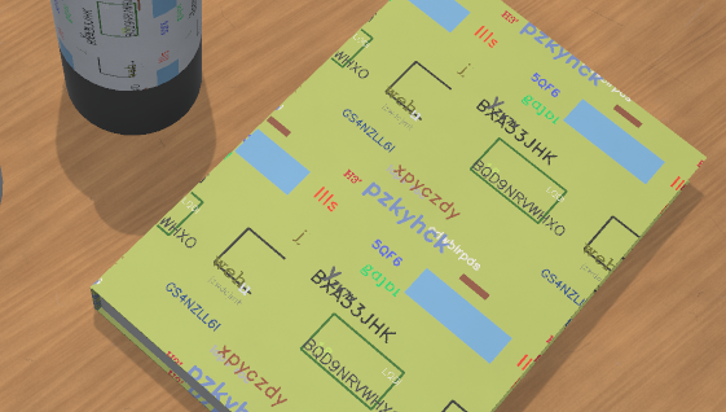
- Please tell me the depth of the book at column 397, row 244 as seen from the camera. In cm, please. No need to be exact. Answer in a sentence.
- Looking through the camera, the book at column 397, row 244 is about 58 centimetres away.
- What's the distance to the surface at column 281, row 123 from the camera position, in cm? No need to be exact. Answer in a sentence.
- The surface at column 281, row 123 is at a depth of 60 centimetres.
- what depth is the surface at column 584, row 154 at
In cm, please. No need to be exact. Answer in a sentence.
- From the viewpoint of this photo, the surface at column 584, row 154 is 61 centimetres away.
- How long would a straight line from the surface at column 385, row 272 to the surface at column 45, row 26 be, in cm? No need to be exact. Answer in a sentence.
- Measured point to point, the surface at column 385, row 272 and the surface at column 45, row 26 are 19 centimetres apart.
